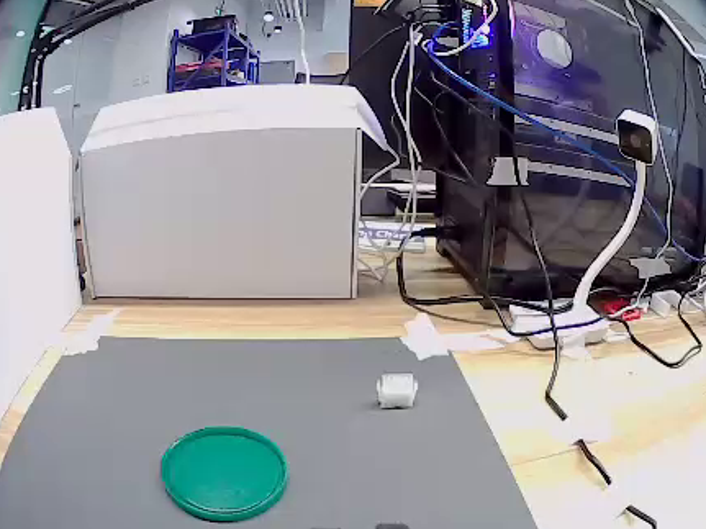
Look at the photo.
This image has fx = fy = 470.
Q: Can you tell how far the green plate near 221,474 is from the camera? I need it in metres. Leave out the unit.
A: 0.257
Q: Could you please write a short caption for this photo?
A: A tabletop workspace with a few objects on a mat, and a box, cables and a computer case behind it.
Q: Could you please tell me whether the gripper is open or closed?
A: It isn't possible to tell, as only small dark tips that may be the gripper's show at the bottom edge.
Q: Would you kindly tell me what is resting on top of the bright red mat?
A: The mat is actually grey rather than red, and a round green object and a small white object are resting on it.
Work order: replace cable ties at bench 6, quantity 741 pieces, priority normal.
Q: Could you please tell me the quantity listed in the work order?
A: 741 pieces
